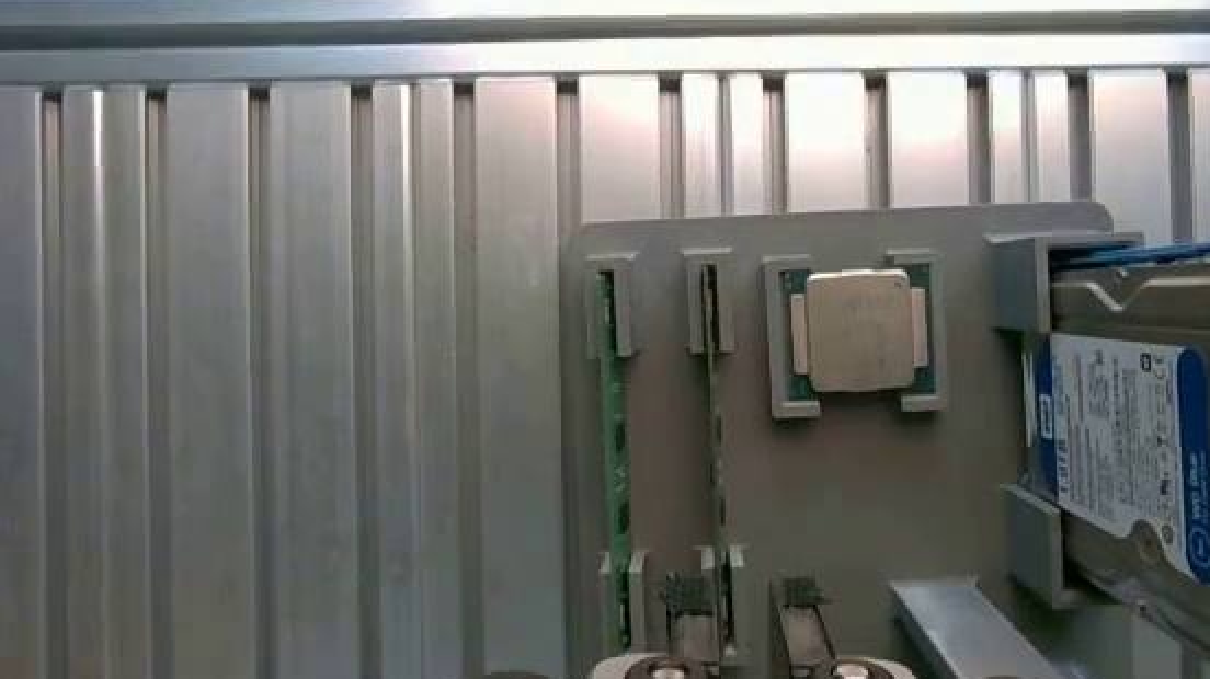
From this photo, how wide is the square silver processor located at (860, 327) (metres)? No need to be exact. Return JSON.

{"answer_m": 0.04}

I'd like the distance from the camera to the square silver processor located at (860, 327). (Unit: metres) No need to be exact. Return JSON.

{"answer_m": 0.31}

